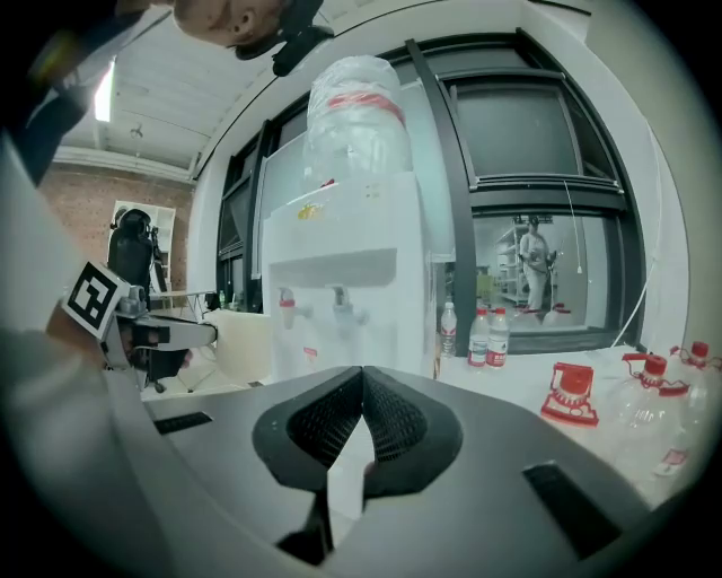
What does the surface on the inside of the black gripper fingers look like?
Textured, with small ridges or bumps
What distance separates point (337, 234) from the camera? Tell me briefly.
Point (337, 234) lies at roughly 21.9 cm from the camera.
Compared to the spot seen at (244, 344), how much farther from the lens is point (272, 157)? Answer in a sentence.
The difference in camera distance, point (272, 157) minus the spot seen at (244, 344), is 117.7 cm.
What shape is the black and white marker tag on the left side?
Square
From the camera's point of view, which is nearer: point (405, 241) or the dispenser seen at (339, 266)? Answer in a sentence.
Of the dispenser seen at (339, 266) and point (405, 241), the one nearer the lens is point (405, 241).
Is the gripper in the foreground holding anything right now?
No, its jaws are closed together and don't appear to be holding anything.
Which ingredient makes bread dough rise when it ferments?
Yeast
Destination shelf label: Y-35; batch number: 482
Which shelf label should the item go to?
Y-35
